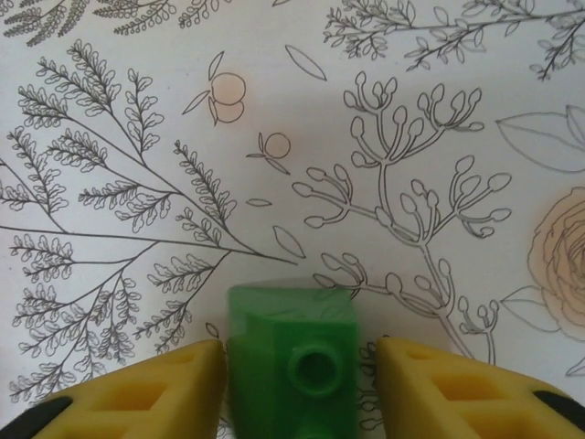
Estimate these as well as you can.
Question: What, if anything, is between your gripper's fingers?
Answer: A green block with a round feature on its side is between the fingers.

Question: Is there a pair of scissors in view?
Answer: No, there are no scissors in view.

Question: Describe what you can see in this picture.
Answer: A green block sits between yellow gripper fingers with dark tips, above a pale surface printed with outlined leaves, branches, berries and a peach-coloured flower.

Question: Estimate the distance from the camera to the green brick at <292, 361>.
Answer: 7.0 cm

